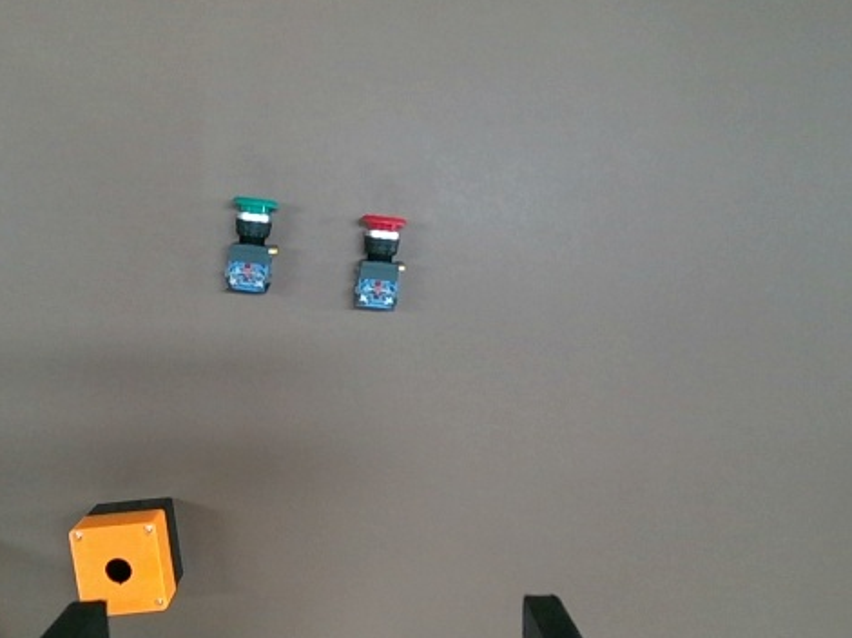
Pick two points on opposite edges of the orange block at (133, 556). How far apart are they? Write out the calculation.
Real span ≈ 8.6 cm
Endpoints: (74, 565), (178, 550)
Apparent span = √((178 − 74)² + (565 − 550)²) = 105 px
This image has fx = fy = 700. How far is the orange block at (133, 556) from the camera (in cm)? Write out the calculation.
Distance = focal length × real span / apparent span = 700 × 8.6 / 105 = 57.3 cm
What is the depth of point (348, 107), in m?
0.592
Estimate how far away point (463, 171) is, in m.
0.603
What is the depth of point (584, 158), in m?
0.603
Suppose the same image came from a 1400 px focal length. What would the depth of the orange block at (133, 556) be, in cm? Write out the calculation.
Distance = focal length × real span / apparent span = 1400 × 8.6 / 105 = 114.7 cm
